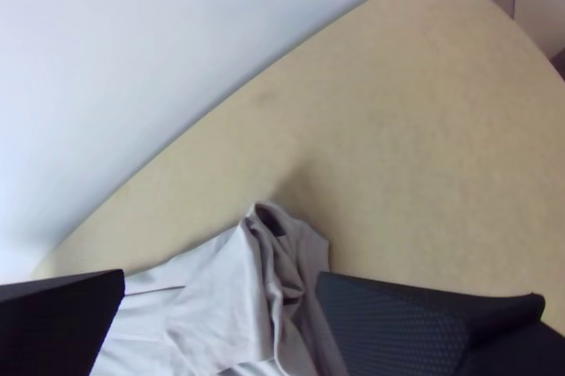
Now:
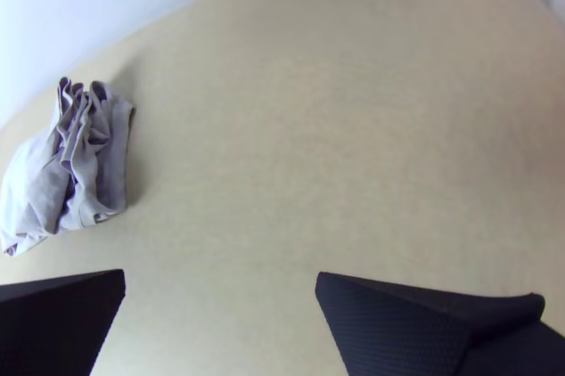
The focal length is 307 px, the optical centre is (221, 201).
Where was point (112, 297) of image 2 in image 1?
on the gripper
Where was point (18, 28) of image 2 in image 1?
[5, 207]
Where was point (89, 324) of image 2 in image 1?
on the gripper
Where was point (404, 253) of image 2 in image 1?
out of view
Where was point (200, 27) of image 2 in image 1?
[172, 184]
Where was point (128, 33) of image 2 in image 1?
[109, 184]
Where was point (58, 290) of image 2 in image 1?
on the gripper
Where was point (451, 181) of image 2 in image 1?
hidden
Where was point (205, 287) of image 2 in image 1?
out of view
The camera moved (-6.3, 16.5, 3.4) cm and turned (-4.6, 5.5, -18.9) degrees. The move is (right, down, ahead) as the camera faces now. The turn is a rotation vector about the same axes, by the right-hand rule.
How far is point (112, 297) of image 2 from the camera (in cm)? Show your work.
Match in image 1: it moves with the camera, so can't triangulate
Estimated depth ≈ 9.6 cm
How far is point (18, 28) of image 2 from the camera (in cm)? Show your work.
Match in image 1: (5, 207)
Lens distortion: too large to triangulate
Estimated depth ≈ 43.4 cm
